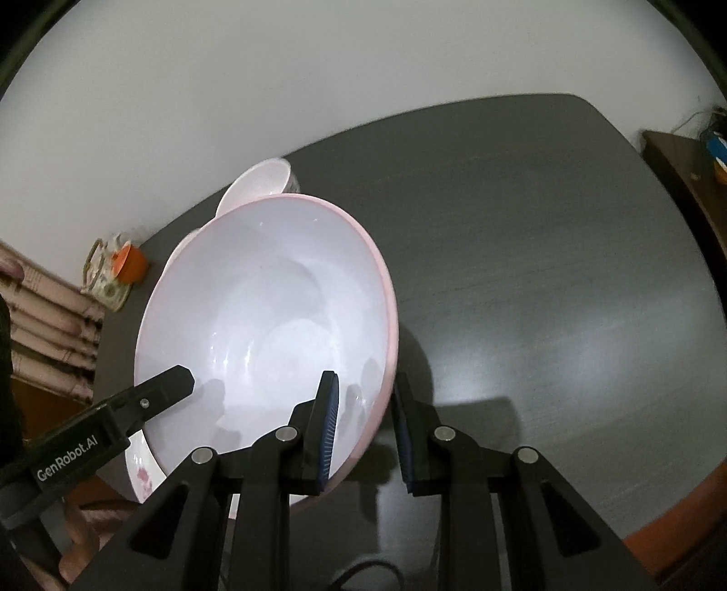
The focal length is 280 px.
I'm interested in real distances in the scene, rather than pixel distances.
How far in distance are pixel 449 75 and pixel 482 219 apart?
242 millimetres

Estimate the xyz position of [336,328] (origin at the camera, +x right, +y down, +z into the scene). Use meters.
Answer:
(-0.015, 0.012, 0.160)

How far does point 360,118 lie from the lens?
0.36m

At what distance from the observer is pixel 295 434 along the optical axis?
0.08 metres

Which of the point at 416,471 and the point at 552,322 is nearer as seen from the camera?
the point at 416,471

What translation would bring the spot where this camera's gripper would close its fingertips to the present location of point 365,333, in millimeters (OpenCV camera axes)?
(0, -23, 12)

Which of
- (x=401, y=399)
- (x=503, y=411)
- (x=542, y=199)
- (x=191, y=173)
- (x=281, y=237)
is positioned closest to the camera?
(x=401, y=399)

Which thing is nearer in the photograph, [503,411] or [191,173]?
[503,411]

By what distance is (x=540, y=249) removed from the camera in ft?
0.71

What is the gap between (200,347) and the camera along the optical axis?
0.16 m

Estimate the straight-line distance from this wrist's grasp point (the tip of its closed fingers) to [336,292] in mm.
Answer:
53

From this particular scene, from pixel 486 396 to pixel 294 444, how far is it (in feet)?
0.56

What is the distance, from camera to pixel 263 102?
1.005 feet

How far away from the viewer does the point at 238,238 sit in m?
0.15

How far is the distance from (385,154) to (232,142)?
0.25 meters

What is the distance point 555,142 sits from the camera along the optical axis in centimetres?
25.0

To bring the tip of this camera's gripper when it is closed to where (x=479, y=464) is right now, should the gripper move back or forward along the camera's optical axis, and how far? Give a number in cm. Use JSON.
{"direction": "back", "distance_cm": 6.8}

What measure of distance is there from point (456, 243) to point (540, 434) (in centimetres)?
18.4

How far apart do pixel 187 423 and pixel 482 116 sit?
1.552 ft

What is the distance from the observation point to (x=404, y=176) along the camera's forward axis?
0.30 m

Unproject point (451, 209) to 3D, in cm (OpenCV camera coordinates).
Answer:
(9.3, -10.1, 26.7)

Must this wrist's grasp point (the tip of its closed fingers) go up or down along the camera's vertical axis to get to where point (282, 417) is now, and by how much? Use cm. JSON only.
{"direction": "down", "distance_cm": 2.9}

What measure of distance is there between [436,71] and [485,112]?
93 millimetres

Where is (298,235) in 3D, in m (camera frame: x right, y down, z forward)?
(-0.035, -0.039, 0.148)

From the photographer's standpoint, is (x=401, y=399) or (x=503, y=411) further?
(x=503, y=411)

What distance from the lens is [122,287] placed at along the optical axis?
446 millimetres

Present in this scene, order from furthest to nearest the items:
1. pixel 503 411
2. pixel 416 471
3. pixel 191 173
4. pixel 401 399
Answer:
1. pixel 191 173
2. pixel 503 411
3. pixel 401 399
4. pixel 416 471
